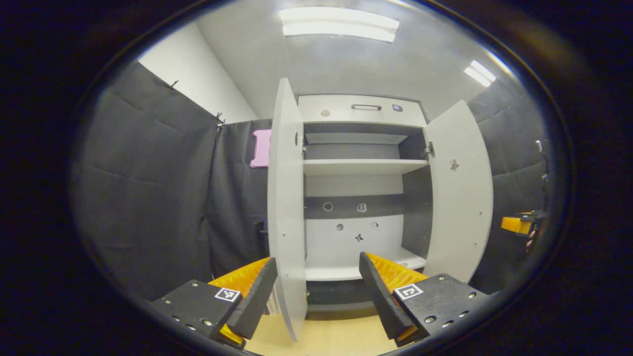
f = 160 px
Tell me if the surface at (398, 189) is nearer to the camera than 40cm.
Nope
Which one is farther, camera-wise: the surface at (335, 171) or the surface at (256, 143)?
The surface at (256, 143)
Tell me how far into the scene the surface at (380, 100) sits, measured from the camera. (Unit: cm)
54.9cm
From the camera's point of view, is the surface at (401, 217) more than 200cm away?
Nope
Is the surface at (206, 263) less than 34cm out from the lens?
Nope
What distance separates the surface at (384, 248) from the camera? (Unit: cm)
70.4cm
